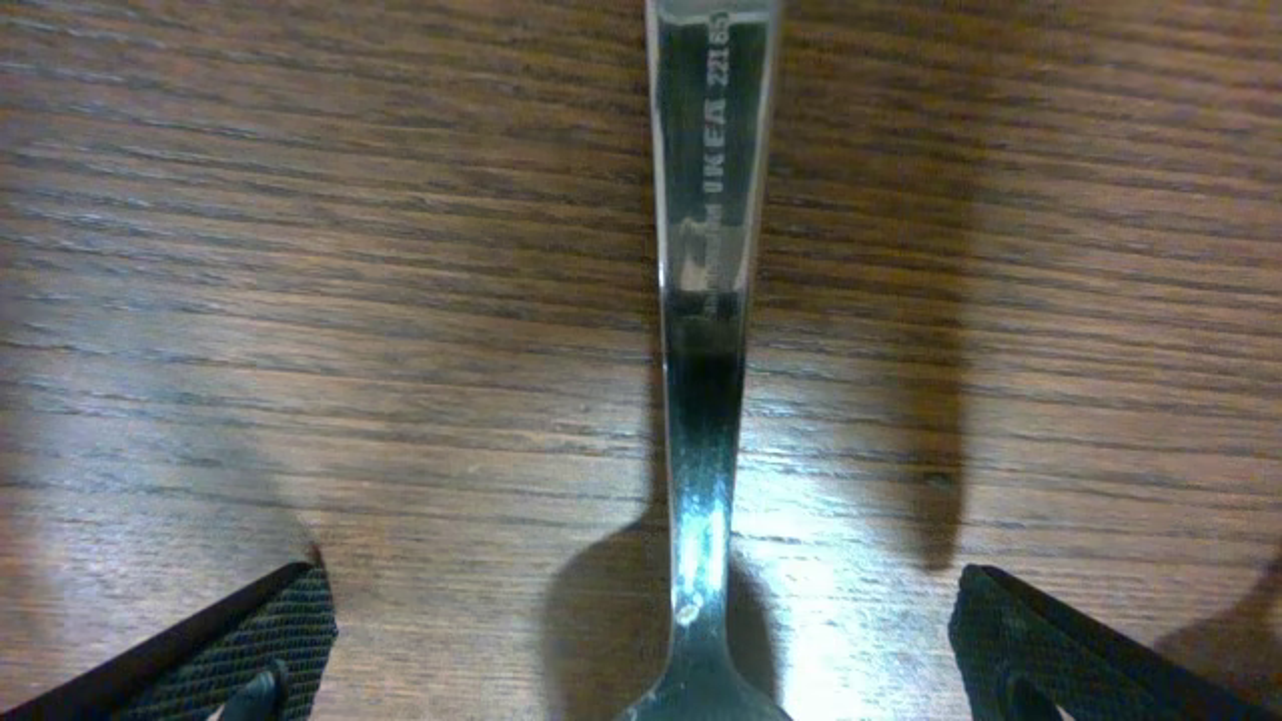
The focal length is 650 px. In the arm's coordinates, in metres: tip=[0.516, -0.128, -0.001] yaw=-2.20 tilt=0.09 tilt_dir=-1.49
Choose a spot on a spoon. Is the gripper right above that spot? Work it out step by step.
Spoon: at (714, 37)
Where the gripper would land: (631, 573)
Gap right in the image ~ 0.009 m
Gap up in the image ~ 0.073 m
Image right, in the arm's axes = (cos(yaw), sin(yaw)) = (cos(-2.20), sin(-2.20)) = (-0.589, -0.808)
Image up, in the arm's axes = (-sin(yaw), cos(yaw)) = (0.808, -0.589)
Move = gap right * image right + gap up * image up = 0.009 * (-0.589, -0.808) + 0.073 * (0.808, -0.589) = (0.054, -0.050) m
Target = tip + move = (0.516, -0.128) + (0.054, -0.050) = (0.570, -0.178) m
Distance to move = sqrt(0.054**2 + (-0.050)**2) = 0.074 m
Lined up (within 0.02 m)? 0.074 >= 0.02, so no
